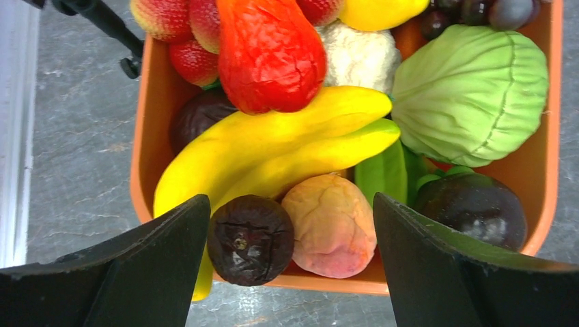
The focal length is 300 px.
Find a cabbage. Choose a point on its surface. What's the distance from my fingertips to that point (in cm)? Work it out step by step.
Where the fingertips would meet: at (290, 201), depth ≈ 14.9 cm
Cabbage: at (469, 91), depth ≈ 17.2 cm
Forward = object depth - fingertip depth = 17.2 - 14.9 = 2.3 cm
Right of the fingertips ≈ 10.5 cm
Down from the fingertips ≈ -6.1 cm
Distance = √(forward² + right² + down²) = √(2.3² + 10.5² + (-6.1)²) = 12.4 cm
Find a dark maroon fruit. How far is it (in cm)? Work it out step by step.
Position in the image: (250, 236)
Opposite edges: (250, 195), (250, 285)
Span in pixels = 285 - 195 = 90 px
Actual span ≈ 4.8 cm
Distance from the camera = focal length × actual span / span in pixels = 300 × 4.8 / 90 = 16.0 cm
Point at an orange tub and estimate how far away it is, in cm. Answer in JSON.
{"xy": [525, 170], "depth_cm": 20.0}
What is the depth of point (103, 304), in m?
0.066
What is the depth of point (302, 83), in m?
0.145
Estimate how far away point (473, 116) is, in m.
0.173
